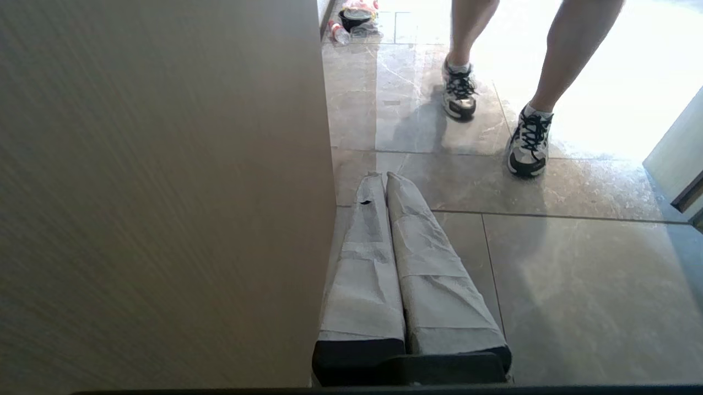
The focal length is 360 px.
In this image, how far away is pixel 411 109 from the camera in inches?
53.14

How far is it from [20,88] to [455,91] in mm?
1309

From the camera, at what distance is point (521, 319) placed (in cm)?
77.6

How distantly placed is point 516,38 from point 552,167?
94.9cm

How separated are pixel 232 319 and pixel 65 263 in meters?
0.193

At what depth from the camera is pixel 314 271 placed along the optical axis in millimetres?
717

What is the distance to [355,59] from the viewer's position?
5.379 ft

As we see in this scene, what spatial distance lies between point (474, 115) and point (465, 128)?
0.304 ft

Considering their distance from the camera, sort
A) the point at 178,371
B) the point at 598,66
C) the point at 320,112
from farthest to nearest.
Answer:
the point at 598,66 → the point at 320,112 → the point at 178,371

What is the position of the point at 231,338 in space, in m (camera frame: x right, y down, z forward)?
(-0.107, 0.126, 0.318)

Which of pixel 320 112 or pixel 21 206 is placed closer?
pixel 21 206

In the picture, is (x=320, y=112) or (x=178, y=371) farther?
(x=320, y=112)

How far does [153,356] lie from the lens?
20.5 cm

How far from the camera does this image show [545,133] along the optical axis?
1075mm

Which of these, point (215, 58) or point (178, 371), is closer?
point (178, 371)

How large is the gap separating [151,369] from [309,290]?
474mm

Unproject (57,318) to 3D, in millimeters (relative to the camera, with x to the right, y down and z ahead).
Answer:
(-118, 48, 143)

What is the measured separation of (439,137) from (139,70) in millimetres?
1127

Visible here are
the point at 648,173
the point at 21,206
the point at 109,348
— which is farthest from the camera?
the point at 648,173

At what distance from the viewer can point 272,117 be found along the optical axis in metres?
0.419

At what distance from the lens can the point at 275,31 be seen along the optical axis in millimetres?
426

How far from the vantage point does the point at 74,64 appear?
0.483 feet

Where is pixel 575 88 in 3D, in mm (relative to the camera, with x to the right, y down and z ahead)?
(879, -426, 1408)
